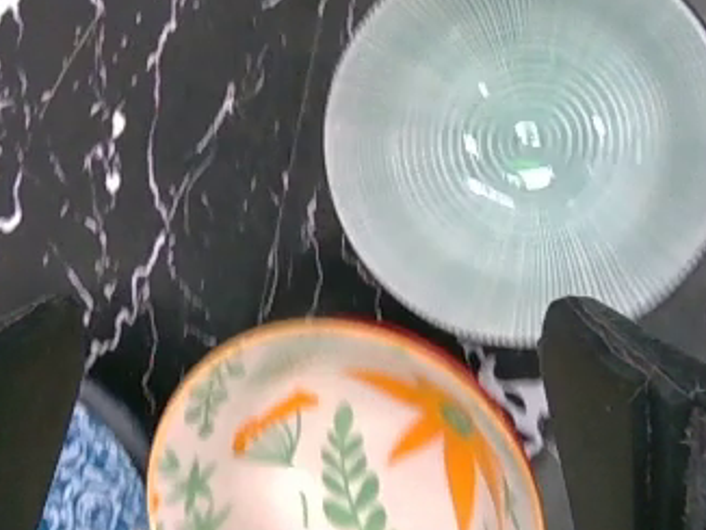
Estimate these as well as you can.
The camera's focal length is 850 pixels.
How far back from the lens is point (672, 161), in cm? Roughly 23.3 centimeters.
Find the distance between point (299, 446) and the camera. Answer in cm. Roughly 29.6 centimeters.
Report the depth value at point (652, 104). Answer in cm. Roughly 23.5 centimeters.
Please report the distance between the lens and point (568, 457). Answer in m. Roughly 0.137 meters.
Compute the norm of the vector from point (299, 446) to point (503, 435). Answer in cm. Roughly 9.0 centimeters.
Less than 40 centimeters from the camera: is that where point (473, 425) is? Yes.
